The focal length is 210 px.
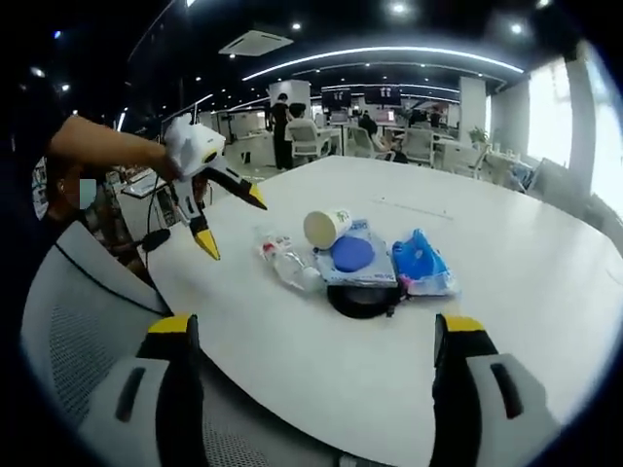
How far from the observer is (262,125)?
16.825 ft

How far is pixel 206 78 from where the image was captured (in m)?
3.61

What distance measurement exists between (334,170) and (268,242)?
0.67m

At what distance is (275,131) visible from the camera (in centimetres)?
345.8

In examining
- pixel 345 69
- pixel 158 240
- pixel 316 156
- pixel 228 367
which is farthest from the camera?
pixel 345 69

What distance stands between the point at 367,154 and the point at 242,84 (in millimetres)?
4831

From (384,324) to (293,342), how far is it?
0.12m

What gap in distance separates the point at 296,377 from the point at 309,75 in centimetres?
665.1

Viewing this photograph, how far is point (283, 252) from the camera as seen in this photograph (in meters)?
0.32

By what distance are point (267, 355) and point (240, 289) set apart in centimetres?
13.5

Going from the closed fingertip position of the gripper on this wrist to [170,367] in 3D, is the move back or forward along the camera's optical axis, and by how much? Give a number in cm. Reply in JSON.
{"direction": "back", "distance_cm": 7.4}

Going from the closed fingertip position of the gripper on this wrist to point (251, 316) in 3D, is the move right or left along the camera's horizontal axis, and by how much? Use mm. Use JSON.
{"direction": "left", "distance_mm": 105}

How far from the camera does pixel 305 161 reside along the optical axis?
323.6cm

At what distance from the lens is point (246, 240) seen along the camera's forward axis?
451 mm

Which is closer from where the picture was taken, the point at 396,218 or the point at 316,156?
the point at 396,218

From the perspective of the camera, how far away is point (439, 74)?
3.56 meters

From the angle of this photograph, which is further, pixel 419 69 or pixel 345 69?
pixel 345 69

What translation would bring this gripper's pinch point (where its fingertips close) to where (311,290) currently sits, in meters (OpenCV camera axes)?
(-0.018, 0.039, 0.175)

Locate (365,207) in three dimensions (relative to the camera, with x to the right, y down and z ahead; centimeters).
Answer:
(14.0, -5.9, 56.4)

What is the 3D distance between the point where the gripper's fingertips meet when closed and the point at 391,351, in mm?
151

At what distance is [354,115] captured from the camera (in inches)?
125.57

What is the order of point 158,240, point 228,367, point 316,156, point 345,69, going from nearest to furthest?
point 228,367 → point 158,240 → point 316,156 → point 345,69

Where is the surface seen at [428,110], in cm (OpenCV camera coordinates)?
(307.7, -321.7, 428.6)

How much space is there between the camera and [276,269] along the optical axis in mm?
329

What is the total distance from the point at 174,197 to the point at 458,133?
6.03 meters

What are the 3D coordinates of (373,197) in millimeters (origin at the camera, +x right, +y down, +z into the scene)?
(181, -96, 622)
